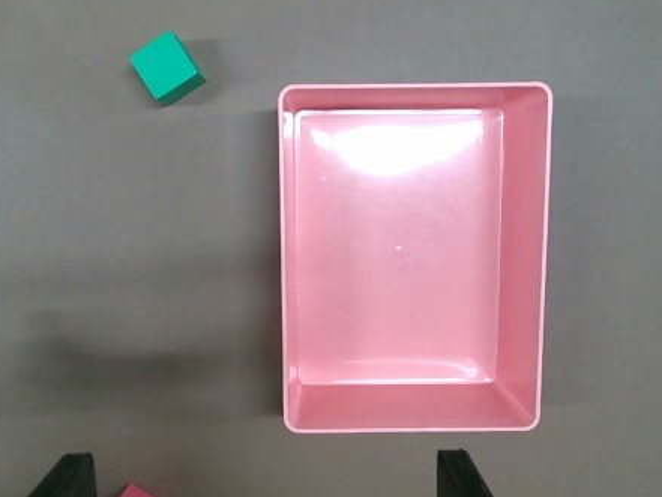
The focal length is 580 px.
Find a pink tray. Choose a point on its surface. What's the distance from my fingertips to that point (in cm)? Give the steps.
Where the fingertips would meet: at (267, 460), depth ≈ 16.4 cm
Pink tray: at (416, 182), depth ≈ 61.6 cm
Forward = object depth - fingertip depth = 61.6 - 16.4 = 45.2 cm
Right of the fingertips ≈ 12.8 cm
Down from the fingertips ≈ -13.0 cm
Straight-line distance = sqrt(forward^2 + right^2 + down^2) = sqrt(45.2^2 + 12.8^2 + (-13.0)^2) = 48.7 cm
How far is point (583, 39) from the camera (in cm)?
59.5
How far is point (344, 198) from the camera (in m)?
0.619
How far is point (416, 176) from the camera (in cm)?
61.5
